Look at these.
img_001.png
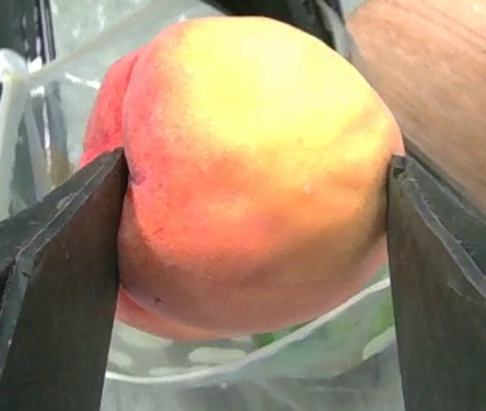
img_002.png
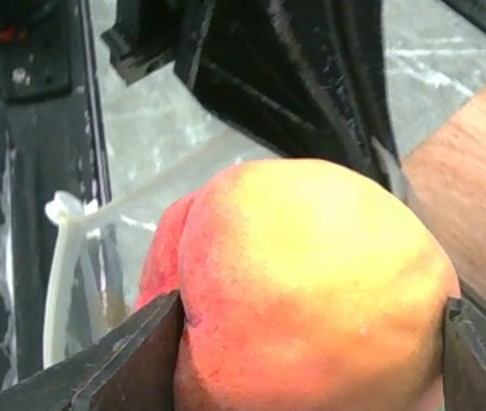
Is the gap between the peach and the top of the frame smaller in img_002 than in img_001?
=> no
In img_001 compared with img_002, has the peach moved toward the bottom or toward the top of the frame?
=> toward the top
